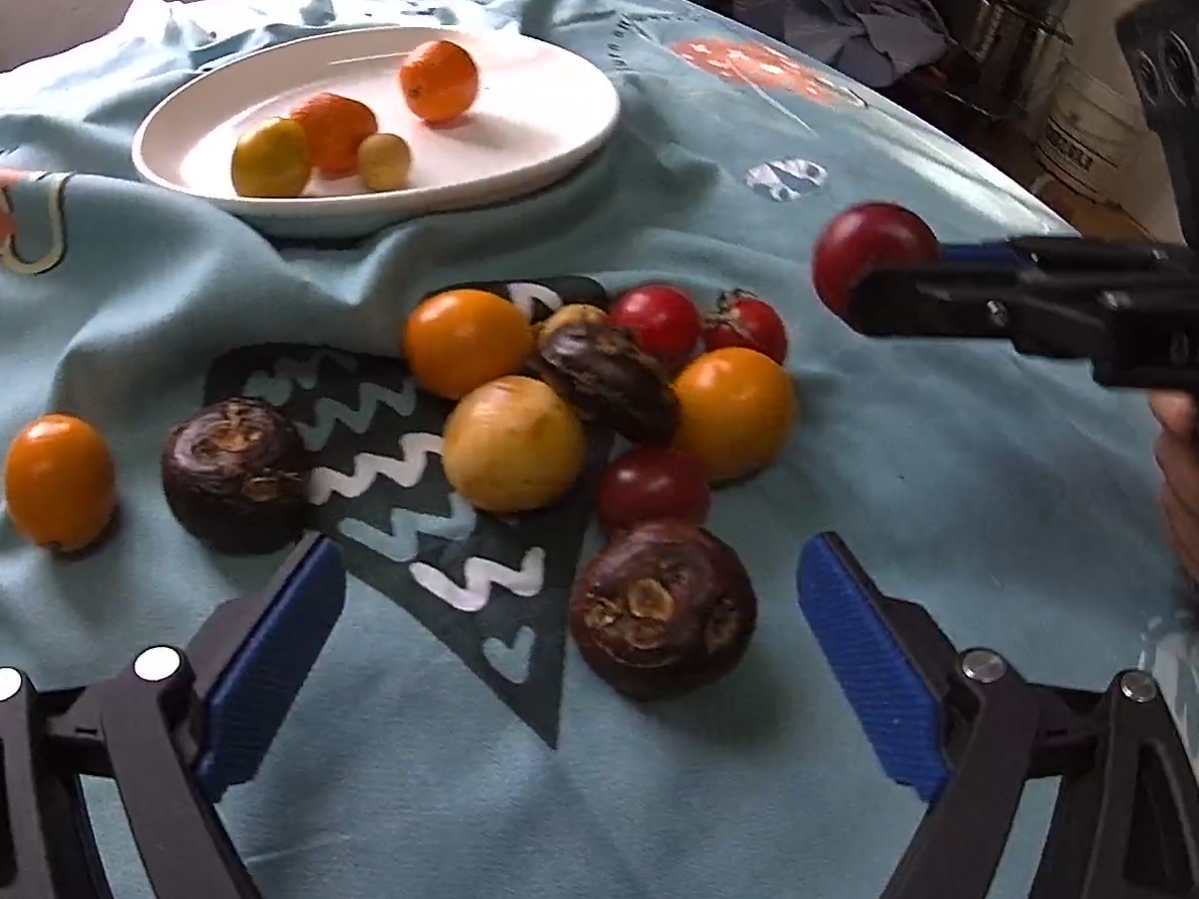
**Question:** camera to the dark brown fruit seen at (661, 611) distance pls
**Answer:** Approximately 12.9 centimeters

**Question:** Which one is closer up, the yellow fruit seen at (516, 447) or the white plate seen at (544, 111)?
**Answer:** The yellow fruit

**Question:** I need the width of the yellow fruit seen at (516, 447).
**Answer:** Approximately 3.6 centimeters

